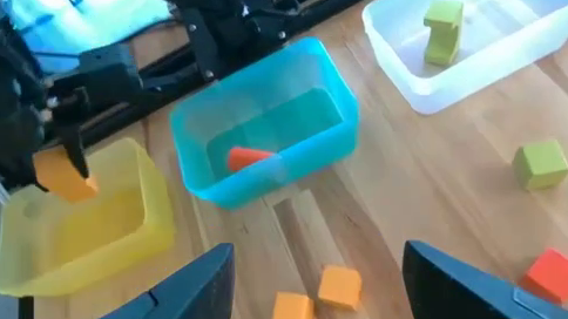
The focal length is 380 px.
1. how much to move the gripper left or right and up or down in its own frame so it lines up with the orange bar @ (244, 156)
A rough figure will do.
Move the gripper 56 mm to the left and 55 mm down.
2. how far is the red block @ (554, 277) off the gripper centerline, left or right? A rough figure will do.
Should be 190 mm to the right.
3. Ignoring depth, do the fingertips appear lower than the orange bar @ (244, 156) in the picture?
Yes.
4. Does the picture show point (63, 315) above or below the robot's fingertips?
Point (63, 315) appears below the robot's fingertips in the picture.
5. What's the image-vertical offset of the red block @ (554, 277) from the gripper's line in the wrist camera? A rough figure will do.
104 mm down in the wrist view.
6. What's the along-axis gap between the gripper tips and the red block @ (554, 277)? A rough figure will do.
I'd say 147 mm.
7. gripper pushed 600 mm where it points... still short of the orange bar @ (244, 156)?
No.
